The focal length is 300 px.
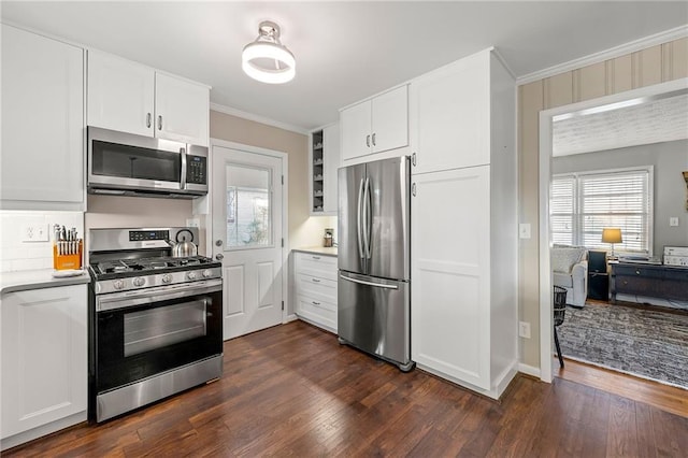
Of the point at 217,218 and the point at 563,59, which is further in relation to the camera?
the point at 217,218

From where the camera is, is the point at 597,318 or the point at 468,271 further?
the point at 597,318

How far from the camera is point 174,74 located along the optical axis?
243 cm

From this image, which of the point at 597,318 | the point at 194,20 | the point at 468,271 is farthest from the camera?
the point at 597,318

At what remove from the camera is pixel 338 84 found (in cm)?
263

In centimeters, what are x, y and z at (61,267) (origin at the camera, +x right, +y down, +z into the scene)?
(-195, 26, 209)

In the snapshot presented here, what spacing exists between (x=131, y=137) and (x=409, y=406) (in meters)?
2.75

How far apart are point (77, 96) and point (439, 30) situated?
94.9 inches

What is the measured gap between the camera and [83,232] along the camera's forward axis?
2.32 m

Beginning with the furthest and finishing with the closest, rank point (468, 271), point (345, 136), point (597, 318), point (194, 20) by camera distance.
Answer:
point (597, 318)
point (345, 136)
point (468, 271)
point (194, 20)

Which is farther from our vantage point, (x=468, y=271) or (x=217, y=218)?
(x=217, y=218)

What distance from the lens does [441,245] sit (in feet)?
7.73

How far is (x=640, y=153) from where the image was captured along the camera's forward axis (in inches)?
193

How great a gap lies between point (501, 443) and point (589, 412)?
775 mm

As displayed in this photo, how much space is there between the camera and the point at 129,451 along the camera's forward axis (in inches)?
65.8

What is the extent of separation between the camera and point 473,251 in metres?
2.18

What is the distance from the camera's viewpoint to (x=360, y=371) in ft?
8.43

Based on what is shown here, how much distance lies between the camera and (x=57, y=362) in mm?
1796

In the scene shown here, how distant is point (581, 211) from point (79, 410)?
714 cm

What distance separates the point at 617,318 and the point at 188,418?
4.99 metres

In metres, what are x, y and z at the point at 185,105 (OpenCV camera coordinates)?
(-1.31, -1.01, 2.50)

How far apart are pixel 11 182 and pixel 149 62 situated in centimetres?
120

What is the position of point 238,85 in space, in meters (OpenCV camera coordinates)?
(-0.93, -1.25, 2.65)
